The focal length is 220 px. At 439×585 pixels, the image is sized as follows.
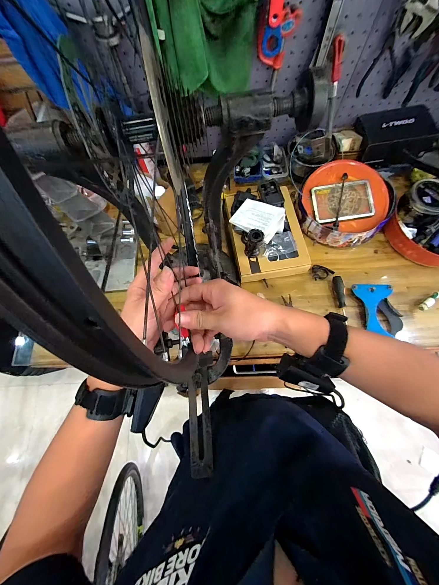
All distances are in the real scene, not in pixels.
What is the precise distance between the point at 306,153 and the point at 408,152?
321 millimetres

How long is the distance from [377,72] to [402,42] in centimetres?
7.1

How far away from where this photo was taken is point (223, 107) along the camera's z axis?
24.9cm

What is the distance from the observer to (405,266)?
2.453 feet

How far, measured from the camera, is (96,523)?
1.039m

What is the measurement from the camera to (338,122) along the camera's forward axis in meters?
0.785

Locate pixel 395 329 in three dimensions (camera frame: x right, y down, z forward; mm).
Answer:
(527, 110, 672)

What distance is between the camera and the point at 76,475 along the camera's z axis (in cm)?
25.7

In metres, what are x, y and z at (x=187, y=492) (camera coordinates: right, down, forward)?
(-0.037, 0.232, 0.259)

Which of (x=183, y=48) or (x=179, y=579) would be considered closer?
(x=179, y=579)

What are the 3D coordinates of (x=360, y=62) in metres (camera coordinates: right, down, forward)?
(0.397, -0.650, 0.632)

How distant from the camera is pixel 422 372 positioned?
0.226 m

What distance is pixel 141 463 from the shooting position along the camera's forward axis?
126.9 cm

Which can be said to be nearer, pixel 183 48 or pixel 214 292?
pixel 214 292

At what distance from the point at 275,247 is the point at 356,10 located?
0.588 metres

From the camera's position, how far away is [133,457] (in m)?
1.275

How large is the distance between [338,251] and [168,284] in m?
0.693

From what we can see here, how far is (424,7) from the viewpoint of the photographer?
482 mm

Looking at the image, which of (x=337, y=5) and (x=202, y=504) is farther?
(x=337, y=5)

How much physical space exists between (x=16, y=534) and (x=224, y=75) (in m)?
0.968

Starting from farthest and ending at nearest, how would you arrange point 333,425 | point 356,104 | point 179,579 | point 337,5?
point 356,104, point 337,5, point 333,425, point 179,579

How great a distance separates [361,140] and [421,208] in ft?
0.987

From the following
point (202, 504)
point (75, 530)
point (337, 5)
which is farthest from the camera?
point (337, 5)
